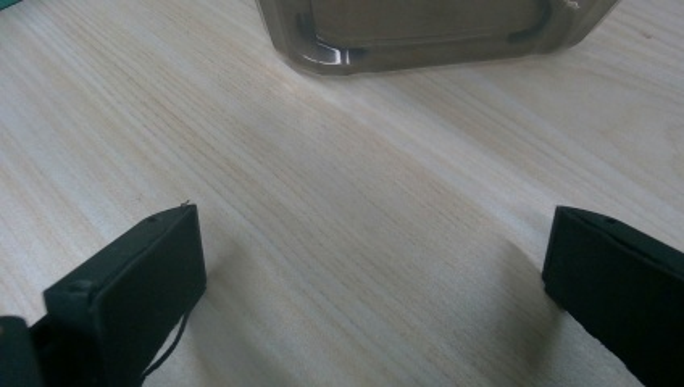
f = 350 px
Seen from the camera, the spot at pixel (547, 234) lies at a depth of 0.104 metres.
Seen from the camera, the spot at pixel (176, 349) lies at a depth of 0.090 metres.
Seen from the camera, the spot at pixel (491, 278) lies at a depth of 0.098 metres.
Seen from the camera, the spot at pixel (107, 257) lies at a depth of 0.061 metres.
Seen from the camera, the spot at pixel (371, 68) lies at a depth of 0.133 metres.
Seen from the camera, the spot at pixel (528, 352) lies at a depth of 0.090 metres.
